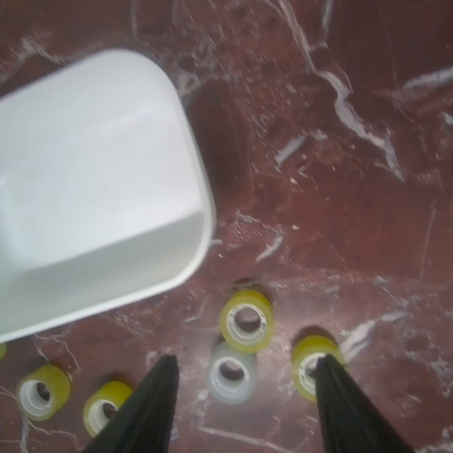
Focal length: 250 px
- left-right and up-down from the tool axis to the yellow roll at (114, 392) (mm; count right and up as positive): -132, -167
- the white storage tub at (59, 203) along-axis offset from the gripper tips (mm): 176
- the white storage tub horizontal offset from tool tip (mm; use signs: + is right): -192
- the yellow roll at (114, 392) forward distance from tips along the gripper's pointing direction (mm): 93
